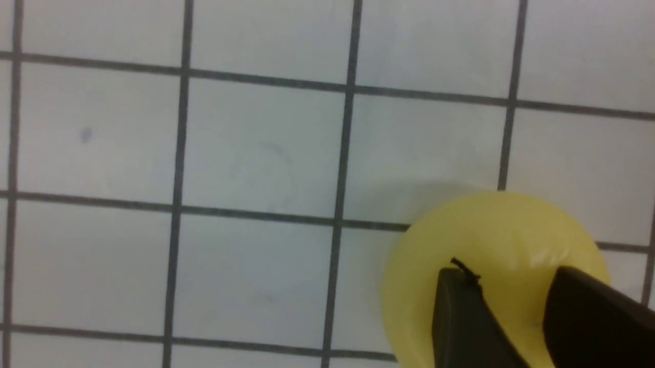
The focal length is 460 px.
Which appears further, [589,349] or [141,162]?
[141,162]

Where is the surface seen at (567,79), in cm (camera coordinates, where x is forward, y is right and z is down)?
(13.8, 7.1, -3.3)

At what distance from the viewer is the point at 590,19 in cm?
13.6

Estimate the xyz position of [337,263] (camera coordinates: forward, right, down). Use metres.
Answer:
(0.140, 0.002, 0.023)

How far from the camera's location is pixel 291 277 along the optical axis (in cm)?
14.0

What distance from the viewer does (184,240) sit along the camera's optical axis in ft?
0.454

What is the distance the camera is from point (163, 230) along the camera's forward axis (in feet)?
0.453

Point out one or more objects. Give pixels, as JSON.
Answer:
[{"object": "bun", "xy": [491, 230]}]

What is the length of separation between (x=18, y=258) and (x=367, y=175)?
0.350 ft

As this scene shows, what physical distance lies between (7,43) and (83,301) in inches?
3.07

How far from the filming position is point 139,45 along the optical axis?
0.133 meters

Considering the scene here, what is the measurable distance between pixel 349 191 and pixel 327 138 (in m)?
0.017

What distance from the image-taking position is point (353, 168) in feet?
0.453

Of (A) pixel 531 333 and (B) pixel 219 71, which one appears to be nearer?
(A) pixel 531 333

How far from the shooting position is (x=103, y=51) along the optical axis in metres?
0.133

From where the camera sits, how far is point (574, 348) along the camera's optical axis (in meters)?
0.101

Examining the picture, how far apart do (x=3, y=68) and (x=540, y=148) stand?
15.9 cm
